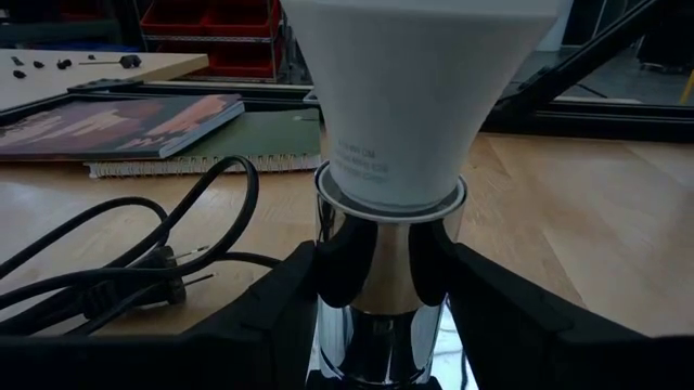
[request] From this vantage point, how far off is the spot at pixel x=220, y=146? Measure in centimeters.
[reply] 28.8
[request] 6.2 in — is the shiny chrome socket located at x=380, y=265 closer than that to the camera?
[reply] Yes
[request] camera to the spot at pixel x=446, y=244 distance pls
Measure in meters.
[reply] 0.088
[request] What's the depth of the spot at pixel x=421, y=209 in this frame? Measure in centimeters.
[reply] 8.2
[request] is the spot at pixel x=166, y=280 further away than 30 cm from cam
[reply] No
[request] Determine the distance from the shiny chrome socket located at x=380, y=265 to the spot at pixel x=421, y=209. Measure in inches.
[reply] 0.7
